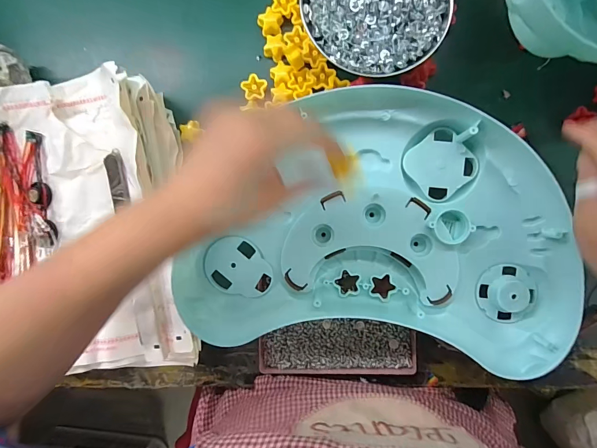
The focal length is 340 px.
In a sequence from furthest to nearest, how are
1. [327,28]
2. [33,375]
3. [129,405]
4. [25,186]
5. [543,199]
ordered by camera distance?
1. [129,405]
2. [25,186]
3. [327,28]
4. [543,199]
5. [33,375]

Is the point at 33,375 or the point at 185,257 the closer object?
the point at 33,375

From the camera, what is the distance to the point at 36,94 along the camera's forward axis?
346 mm

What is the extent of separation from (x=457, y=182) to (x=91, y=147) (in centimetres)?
36.7

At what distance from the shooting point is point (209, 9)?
0.380 m

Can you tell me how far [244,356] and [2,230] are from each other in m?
0.284

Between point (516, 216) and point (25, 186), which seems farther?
point (25, 186)

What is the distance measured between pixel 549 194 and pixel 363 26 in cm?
22.1

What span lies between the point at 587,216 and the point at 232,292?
0.290m

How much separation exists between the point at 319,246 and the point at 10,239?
32.2 centimetres

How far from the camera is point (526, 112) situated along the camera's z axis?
328mm

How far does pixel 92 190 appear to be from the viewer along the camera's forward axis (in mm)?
362

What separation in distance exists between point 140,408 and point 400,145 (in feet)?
4.014

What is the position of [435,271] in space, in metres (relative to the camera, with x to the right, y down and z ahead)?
(0.126, 0.044, 0.301)

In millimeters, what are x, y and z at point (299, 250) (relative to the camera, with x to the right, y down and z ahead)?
(2, 25, 315)

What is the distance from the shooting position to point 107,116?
362 millimetres

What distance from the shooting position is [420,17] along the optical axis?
11.95 inches

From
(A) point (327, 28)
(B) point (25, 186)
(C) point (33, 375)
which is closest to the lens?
(C) point (33, 375)

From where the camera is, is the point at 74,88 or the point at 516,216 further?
the point at 74,88

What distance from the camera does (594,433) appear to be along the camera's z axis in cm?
74.5

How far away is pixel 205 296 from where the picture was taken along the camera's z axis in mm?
312

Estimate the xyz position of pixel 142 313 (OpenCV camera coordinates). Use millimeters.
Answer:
(-152, 88, 339)

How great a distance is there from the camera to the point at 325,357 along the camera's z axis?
13.63 inches
